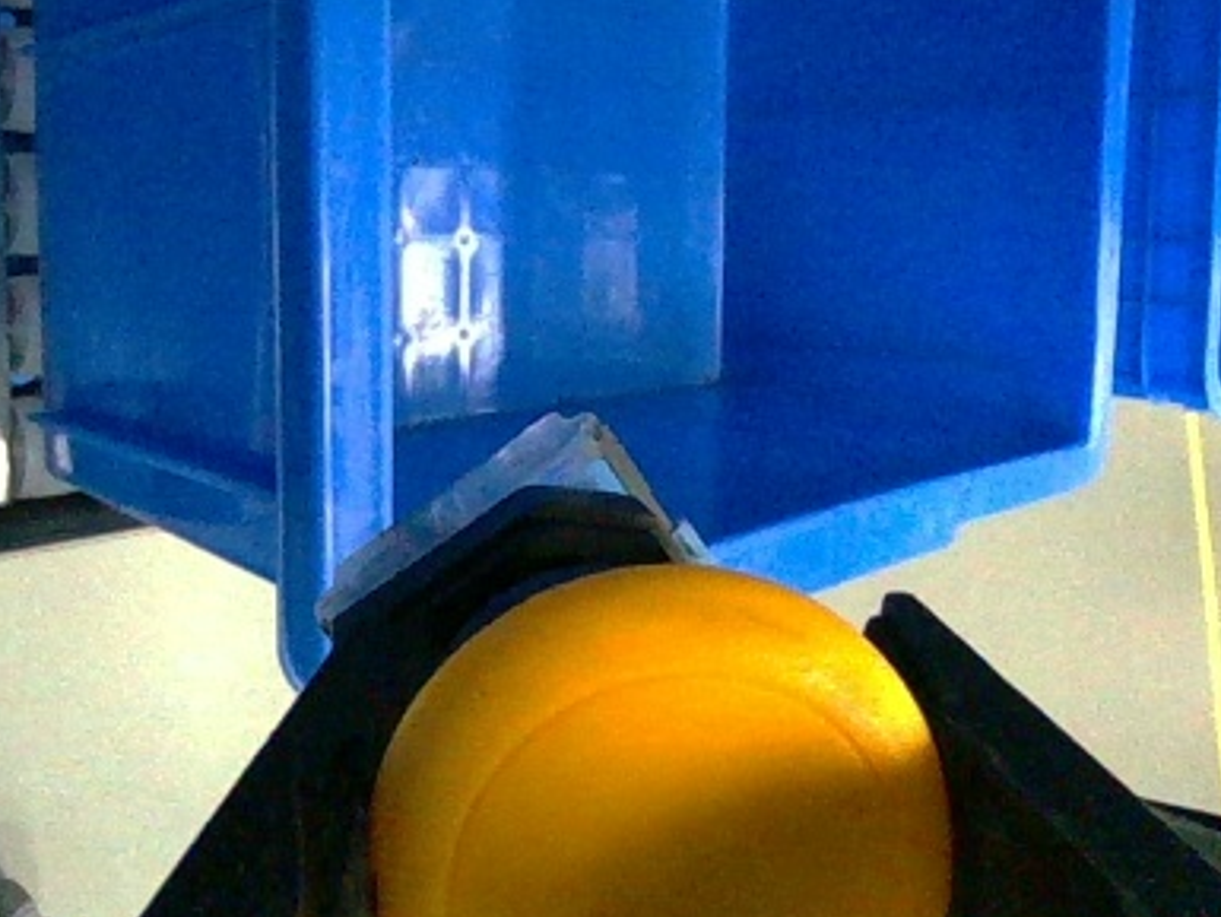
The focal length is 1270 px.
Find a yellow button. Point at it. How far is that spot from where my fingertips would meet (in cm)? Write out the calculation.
Where the fingertips would meet: at (603, 634), depth ~ 10.2 cm
Yellow button: at (667, 839), depth ~ 7.2 cm
Forward = object depth - fingertip depth = 7.2 - 10.2 = -3.0 cm
Right of the fingertips ~ 0.1 cm
Down from the fingertips ~ 0.6 cm
Distance = sqrt(forward**2 + right**2 + down**2) = sqrt((-3.0)**2 + 0.1**2 + 0.6**2) = 3.1 cm
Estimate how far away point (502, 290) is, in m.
0.475
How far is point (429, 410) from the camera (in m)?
0.453
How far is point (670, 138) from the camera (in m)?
0.528
